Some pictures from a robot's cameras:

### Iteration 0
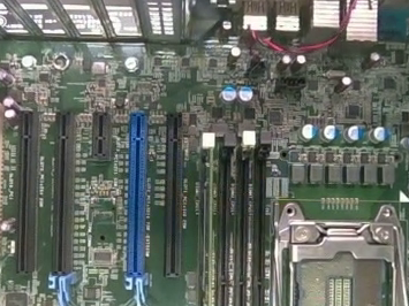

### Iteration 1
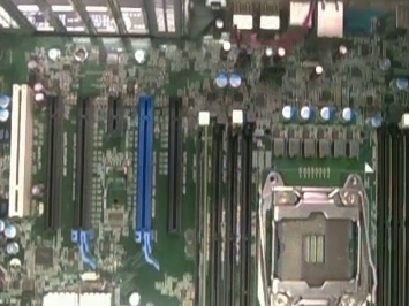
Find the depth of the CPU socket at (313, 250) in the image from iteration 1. Roughly 30.7 centimetres.
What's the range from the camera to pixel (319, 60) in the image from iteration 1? Roughly 32.3 centimetres.
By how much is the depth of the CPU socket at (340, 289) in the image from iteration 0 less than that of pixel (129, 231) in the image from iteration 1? 4.9 centimetres.
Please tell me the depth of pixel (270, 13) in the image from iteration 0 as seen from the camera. Roughly 25.8 centimetres.
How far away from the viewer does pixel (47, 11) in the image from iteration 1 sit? Roughly 27.8 centimetres.
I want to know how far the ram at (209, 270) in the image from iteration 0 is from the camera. Roughly 25.3 centimetres.
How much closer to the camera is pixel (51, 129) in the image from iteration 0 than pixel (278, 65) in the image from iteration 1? 6.2 centimetres.
